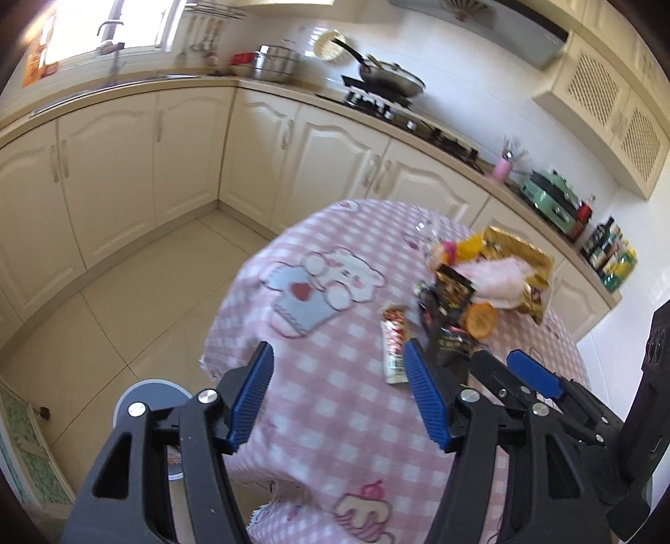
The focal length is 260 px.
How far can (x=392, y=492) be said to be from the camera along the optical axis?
121mm

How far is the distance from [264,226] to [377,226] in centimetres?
107.4

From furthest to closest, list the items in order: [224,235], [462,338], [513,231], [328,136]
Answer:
[224,235] > [328,136] > [513,231] > [462,338]

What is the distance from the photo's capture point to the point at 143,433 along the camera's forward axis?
49 millimetres

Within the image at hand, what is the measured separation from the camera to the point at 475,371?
0.14 metres

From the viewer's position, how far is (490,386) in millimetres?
125

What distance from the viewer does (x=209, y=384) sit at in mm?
749

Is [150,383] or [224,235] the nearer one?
[150,383]

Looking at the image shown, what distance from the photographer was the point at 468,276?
0.862 feet

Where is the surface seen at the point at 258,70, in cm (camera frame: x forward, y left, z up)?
(108.4, 46.0, 122.8)

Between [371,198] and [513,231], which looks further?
[371,198]

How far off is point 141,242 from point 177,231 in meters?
0.23

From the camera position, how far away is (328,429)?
14.4 centimetres

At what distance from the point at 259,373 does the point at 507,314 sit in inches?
14.07

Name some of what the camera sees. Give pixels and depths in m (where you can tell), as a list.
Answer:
- red striped wrapper (395, 347): 0.200 m
- blue bin (147, 398): 0.469 m
- green appliance (553, 197)
- pan (385, 80): 0.859 m
- pink checked tablecloth (335, 402): 0.159 m

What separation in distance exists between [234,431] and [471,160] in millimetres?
1231

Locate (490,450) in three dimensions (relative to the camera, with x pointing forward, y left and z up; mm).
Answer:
(49, -41, -46)

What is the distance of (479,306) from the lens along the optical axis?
0.806ft
